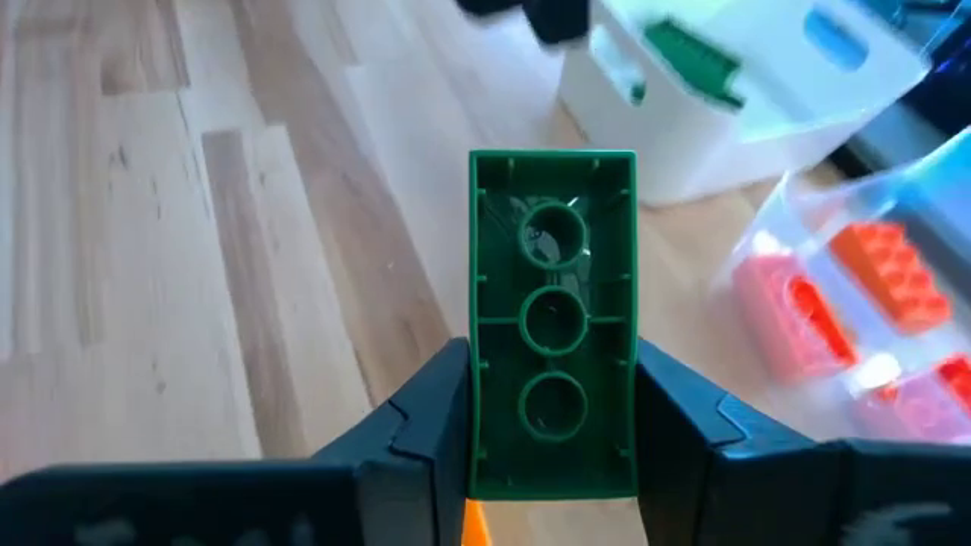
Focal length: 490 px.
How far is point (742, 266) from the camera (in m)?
0.284
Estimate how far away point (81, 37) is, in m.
0.290
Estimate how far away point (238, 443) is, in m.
0.189
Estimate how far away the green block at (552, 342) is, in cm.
8.9
